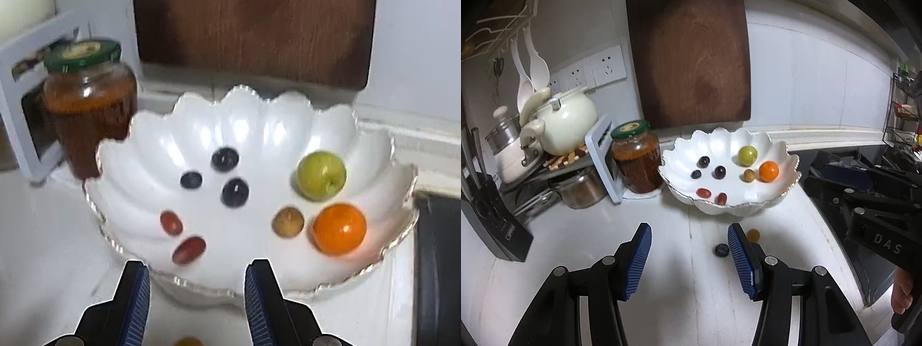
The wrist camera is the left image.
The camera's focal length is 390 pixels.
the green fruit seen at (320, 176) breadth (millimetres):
48
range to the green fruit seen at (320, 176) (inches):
13.8
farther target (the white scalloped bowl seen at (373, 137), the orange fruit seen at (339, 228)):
white scalloped bowl
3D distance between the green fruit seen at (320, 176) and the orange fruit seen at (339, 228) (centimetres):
6.7
